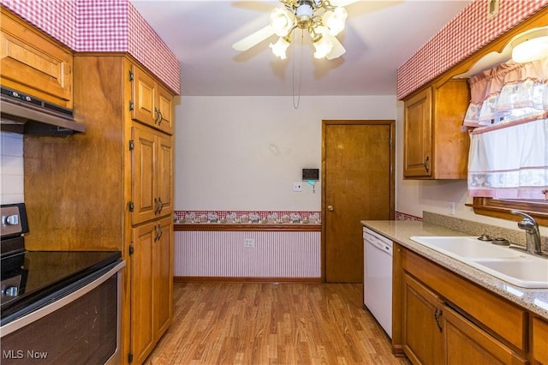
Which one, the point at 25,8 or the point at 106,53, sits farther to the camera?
the point at 106,53

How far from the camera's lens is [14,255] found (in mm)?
1539

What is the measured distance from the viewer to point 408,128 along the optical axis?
2.51m

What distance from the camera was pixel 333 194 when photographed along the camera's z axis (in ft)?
12.1

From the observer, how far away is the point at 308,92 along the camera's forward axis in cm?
347

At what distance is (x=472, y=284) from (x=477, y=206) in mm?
1068

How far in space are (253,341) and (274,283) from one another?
1322 mm

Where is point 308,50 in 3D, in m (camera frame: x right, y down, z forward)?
(0.28, -1.07, 2.38)

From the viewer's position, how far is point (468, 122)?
6.87 ft

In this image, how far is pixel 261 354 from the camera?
7.08 feet

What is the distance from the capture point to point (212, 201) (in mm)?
3686

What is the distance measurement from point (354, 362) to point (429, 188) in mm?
1718

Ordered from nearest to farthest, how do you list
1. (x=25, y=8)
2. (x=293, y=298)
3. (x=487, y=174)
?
(x=25, y=8) < (x=487, y=174) < (x=293, y=298)

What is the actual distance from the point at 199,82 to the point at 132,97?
1523 mm

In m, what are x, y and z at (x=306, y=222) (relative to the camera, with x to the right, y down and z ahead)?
(0.40, 0.49, 3.67)

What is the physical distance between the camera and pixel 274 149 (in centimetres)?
366

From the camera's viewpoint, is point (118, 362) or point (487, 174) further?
point (487, 174)

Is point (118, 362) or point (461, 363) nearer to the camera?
point (461, 363)

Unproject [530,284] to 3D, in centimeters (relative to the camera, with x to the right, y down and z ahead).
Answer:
(95, 38, 110)

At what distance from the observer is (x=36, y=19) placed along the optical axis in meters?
1.41

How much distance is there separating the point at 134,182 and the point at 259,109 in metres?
2.22

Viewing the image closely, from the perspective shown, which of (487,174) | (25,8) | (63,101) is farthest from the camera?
(487,174)

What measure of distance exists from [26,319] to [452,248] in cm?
233
